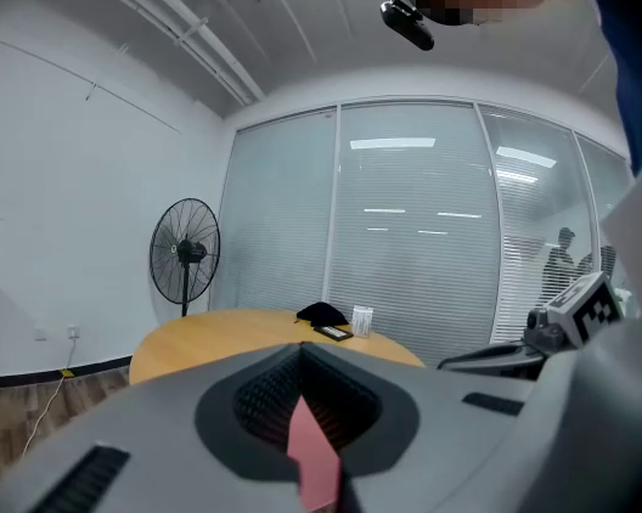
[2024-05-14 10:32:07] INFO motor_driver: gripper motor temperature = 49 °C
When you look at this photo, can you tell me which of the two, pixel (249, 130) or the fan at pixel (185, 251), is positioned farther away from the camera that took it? Pixel (249, 130).
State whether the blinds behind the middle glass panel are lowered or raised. The blinds are lowered.
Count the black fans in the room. One
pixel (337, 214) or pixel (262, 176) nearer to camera Pixel (337, 214).
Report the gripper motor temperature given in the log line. 49 °C
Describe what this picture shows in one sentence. A wide-angle view from a grey gripper device shows a room with a rounded wooden table holding a few small items, a black fan by a white wall, and glass partitions with blinds behind them.
